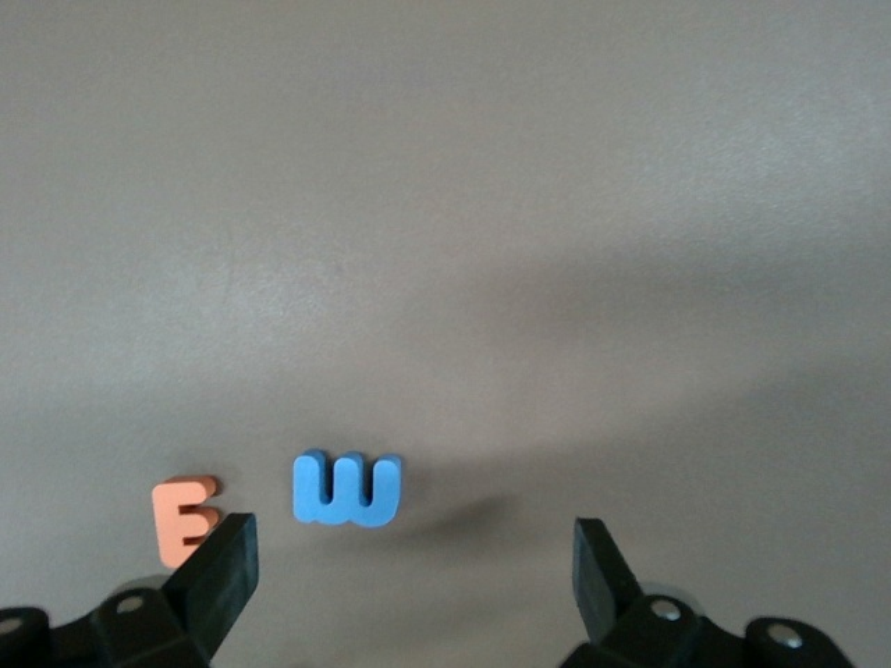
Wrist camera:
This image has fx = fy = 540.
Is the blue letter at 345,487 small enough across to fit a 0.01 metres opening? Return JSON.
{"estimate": false}
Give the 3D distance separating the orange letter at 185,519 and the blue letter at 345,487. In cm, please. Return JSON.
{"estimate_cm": 6.0}
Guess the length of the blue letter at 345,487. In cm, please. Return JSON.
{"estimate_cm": 3.8}
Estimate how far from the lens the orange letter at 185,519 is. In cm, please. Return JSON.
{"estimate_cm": 19.2}
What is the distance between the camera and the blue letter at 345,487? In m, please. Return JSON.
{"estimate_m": 0.186}
